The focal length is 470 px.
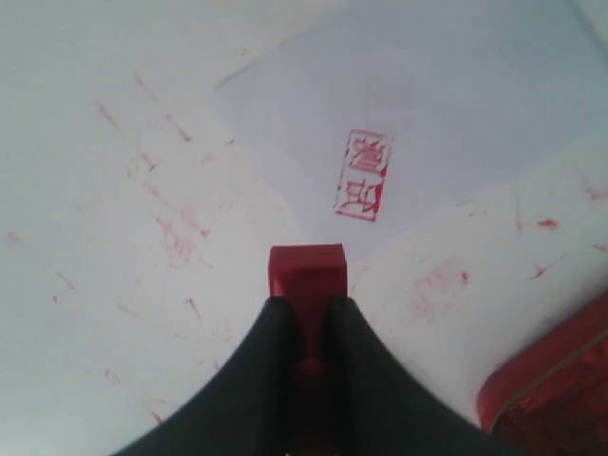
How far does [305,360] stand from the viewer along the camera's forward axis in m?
0.11

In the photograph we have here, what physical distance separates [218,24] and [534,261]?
17.6 cm

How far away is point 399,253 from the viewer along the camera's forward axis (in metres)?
0.22

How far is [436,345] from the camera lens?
8.92 inches

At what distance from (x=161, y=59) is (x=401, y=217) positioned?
12.8 centimetres

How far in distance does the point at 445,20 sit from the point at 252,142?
0.10 m

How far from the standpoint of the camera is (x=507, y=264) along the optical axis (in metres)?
0.22

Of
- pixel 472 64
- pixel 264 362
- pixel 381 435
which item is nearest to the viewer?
pixel 381 435

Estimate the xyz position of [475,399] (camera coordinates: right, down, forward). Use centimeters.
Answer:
(8.5, 9.4, 23.1)

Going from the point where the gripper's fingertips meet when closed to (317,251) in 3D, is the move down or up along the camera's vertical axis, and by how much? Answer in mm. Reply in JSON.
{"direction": "up", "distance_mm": 20}

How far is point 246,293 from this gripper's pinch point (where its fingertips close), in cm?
11.2

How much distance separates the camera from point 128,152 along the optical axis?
0.22 metres

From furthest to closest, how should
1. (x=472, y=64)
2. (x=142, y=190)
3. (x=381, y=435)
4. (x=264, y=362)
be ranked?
(x=142, y=190) → (x=472, y=64) → (x=264, y=362) → (x=381, y=435)

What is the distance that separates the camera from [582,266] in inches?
8.42

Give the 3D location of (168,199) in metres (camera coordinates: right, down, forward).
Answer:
(-0.063, -0.003, 0.220)

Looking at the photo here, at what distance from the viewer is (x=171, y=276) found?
0.23 metres

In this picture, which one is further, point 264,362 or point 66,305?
point 66,305

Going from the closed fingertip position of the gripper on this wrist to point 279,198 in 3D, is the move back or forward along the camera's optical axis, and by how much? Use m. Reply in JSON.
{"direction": "forward", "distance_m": 0.096}

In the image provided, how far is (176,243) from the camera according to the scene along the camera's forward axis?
224 millimetres

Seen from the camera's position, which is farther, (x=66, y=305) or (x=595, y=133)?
(x=66, y=305)

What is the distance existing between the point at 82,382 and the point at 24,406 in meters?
0.04

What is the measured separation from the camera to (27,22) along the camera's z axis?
0.21 metres

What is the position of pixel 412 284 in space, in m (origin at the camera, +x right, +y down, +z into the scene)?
(0.052, 0.037, 0.221)

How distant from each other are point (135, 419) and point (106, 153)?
139 mm

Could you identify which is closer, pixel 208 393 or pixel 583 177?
pixel 208 393

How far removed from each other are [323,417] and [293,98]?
0.459 ft

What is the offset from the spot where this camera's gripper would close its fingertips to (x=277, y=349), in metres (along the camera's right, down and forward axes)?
(-0.006, -0.005, -0.030)
